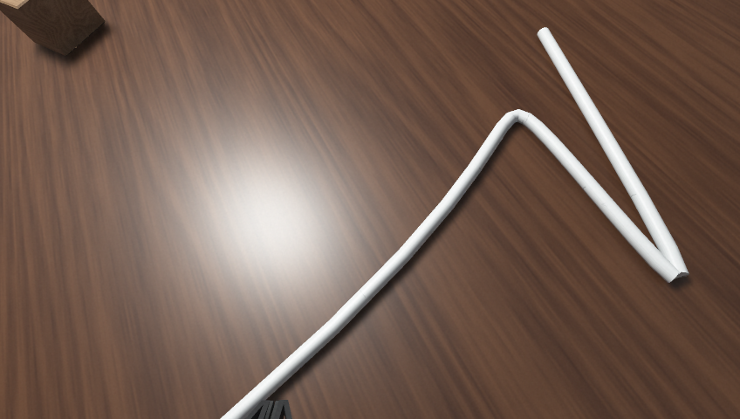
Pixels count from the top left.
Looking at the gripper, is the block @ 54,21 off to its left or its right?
Left, that's it.
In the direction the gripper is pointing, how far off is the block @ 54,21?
197 mm ahead.
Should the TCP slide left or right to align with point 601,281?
Right, that's it.
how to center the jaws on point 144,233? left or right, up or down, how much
89 mm left and 29 mm up to line up with point 144,233.
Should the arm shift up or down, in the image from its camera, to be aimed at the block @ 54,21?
Up, in the camera frame.
